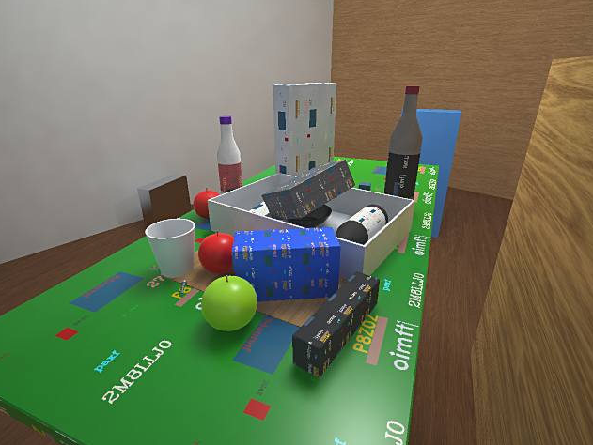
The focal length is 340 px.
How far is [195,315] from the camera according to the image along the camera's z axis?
0.510m

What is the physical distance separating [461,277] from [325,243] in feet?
6.268

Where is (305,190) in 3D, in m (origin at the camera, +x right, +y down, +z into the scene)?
(0.019, -0.064, 0.668)

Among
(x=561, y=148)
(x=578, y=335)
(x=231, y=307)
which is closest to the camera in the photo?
(x=231, y=307)

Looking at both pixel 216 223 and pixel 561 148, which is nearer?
pixel 216 223

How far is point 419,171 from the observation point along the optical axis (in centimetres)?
121.9

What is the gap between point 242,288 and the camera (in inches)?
18.17

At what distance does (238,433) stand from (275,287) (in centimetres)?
21.7

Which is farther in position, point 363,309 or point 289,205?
point 289,205

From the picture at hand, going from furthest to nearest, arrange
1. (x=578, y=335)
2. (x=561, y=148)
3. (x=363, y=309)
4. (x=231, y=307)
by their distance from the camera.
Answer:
(x=561, y=148), (x=578, y=335), (x=363, y=309), (x=231, y=307)

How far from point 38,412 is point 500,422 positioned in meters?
1.117

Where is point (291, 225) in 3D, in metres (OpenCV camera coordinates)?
(-0.009, 0.006, 0.628)

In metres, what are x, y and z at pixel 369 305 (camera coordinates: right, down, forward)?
(0.109, 0.124, 0.503)

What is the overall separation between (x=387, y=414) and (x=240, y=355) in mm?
191

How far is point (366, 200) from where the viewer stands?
31.78 inches

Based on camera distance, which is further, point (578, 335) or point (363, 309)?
point (578, 335)

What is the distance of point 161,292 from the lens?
1.851 feet

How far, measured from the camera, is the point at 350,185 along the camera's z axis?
73.1 cm

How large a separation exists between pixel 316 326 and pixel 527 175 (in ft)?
3.446

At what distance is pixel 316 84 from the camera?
2.965 ft

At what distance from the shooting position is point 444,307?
6.080 feet

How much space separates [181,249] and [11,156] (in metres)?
2.342

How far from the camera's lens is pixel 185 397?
0.384 meters
